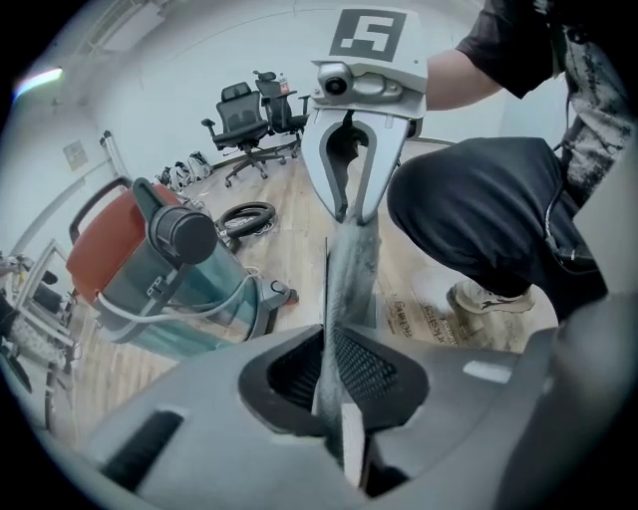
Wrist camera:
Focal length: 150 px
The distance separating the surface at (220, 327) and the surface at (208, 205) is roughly one hundred twenty-six centimetres.
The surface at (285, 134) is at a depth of one hundred ninety-four centimetres.
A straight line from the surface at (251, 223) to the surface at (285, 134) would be two hundred fourteen centimetres long.
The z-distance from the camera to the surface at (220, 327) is twenty-four centimetres.
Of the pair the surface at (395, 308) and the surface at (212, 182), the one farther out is the surface at (212, 182).
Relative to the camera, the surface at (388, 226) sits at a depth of sixty-five centimetres.
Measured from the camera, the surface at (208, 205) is one hundred seven centimetres away.
